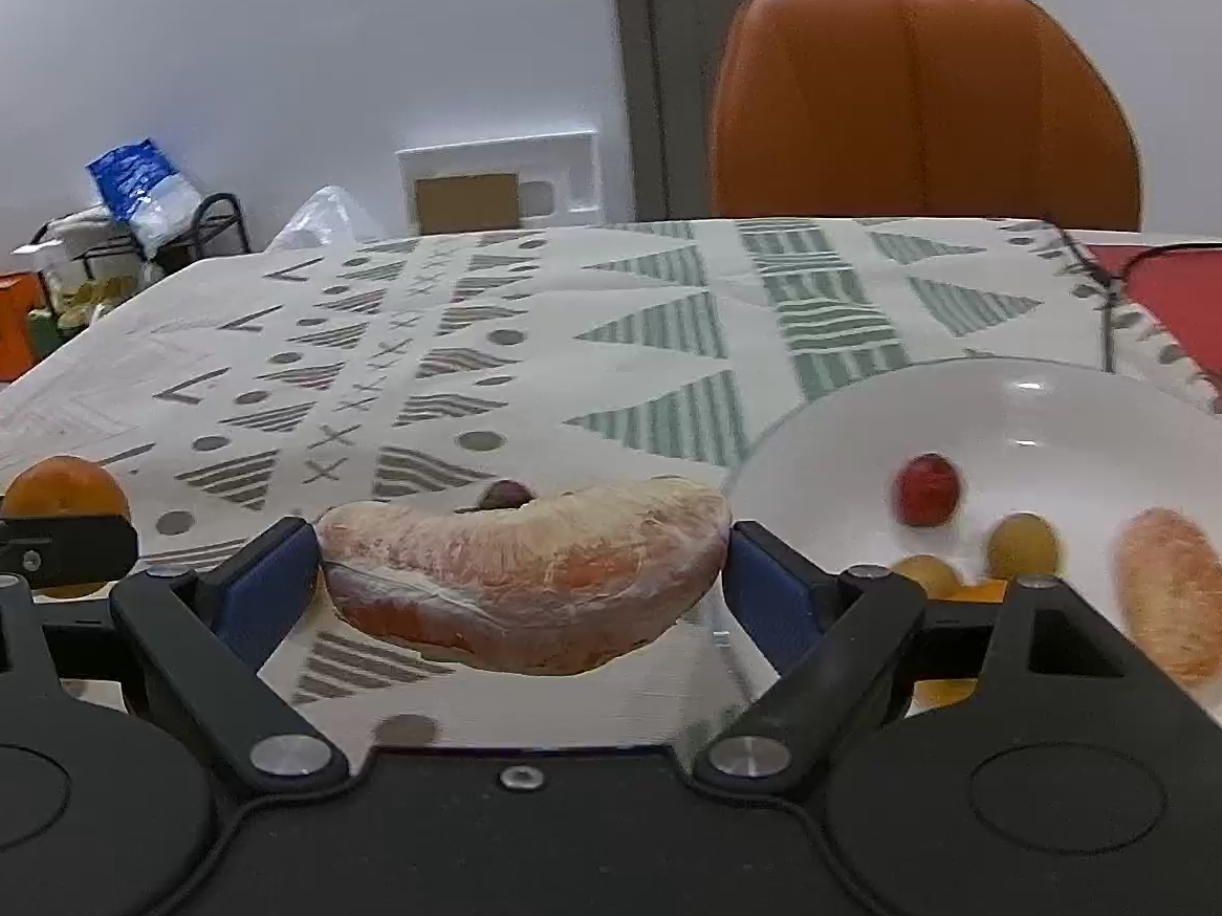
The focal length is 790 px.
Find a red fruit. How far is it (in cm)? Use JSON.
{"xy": [928, 485], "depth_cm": 22.4}
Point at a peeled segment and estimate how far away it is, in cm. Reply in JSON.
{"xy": [572, 580], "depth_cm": 12.2}
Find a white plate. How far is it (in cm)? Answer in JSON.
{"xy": [1078, 448], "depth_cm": 22.5}
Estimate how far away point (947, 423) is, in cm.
24.6
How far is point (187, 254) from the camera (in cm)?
185.5
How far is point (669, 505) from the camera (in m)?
0.134
